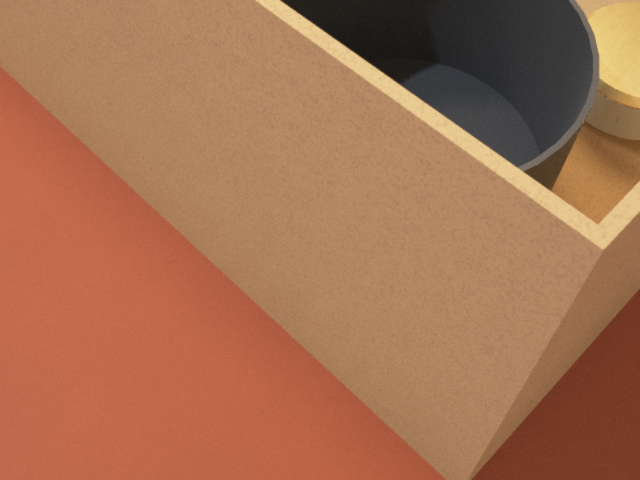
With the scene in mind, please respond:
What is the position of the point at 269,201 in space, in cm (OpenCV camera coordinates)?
(-1.9, -1.5, 30.2)

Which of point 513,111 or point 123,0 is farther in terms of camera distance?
point 513,111

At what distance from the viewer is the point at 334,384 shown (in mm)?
388

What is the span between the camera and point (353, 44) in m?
0.475

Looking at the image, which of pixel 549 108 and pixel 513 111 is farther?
pixel 513 111

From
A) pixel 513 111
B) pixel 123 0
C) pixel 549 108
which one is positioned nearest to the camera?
pixel 123 0

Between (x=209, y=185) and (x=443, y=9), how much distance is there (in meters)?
0.195

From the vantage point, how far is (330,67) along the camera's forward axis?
0.679 ft

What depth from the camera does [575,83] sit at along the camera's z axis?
39.1 cm

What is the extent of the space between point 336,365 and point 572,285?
20.0cm

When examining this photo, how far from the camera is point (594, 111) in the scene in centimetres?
45.2

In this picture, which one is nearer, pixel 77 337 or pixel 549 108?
pixel 77 337

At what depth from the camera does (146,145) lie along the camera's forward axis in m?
0.375

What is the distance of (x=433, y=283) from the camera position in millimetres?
243

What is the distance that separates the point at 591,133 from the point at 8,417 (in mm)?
355

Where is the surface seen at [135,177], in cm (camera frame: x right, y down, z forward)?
(-10.1, -3.4, 42.9)

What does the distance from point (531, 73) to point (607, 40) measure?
0.055m

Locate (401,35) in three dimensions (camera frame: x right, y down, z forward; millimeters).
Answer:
(49, -124, 474)

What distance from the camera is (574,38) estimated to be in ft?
1.276

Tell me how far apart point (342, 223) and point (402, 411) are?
11.9cm

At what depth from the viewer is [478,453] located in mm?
310

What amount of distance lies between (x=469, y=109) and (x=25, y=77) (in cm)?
26.6

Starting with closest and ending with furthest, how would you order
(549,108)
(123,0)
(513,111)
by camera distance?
(123,0) → (549,108) → (513,111)
